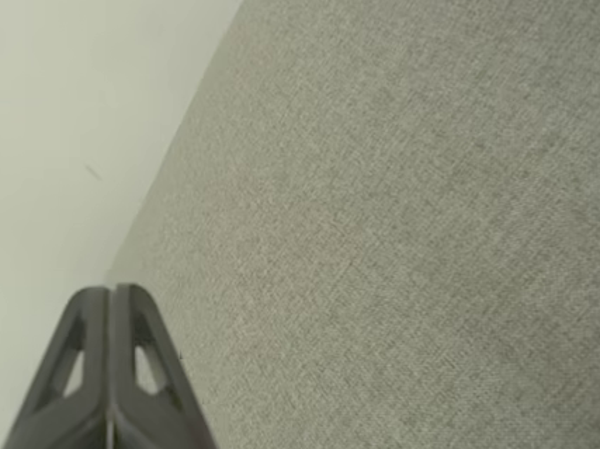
sensor-to-point at (446, 7) distance: 0.269 m.
sensor-to-point at (547, 65) distance: 0.221 m.
sensor-to-point at (582, 333) distance: 0.182 m.
sensor-to-point at (419, 163) distance: 0.249 m.
sensor-to-point at (583, 242) distance: 0.190 m.
sensor-to-point at (534, 11) distance: 0.233 m.
